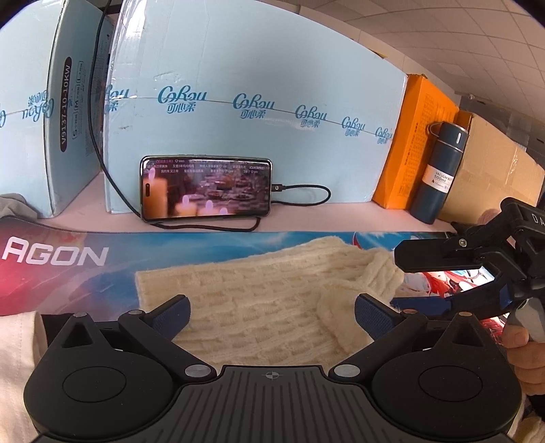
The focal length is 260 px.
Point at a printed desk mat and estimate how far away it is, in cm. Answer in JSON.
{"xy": [55, 259], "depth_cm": 17.1}
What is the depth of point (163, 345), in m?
0.071
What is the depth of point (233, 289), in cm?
18.0
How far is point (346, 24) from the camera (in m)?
2.979
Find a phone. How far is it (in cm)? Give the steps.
Position in the image: (206, 187)
Edge pixels: (206, 157), (206, 218)
Apparent size = 218 - 157 = 61 px
Actual size ≈ 7.1 cm
Distance from the camera = focal length * actual size / apparent size = 260 * 7.1 / 61 = 30.3 cm
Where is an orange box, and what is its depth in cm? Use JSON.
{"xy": [419, 142], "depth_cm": 42.7}
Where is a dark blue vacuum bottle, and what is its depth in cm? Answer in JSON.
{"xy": [439, 170], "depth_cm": 41.8}
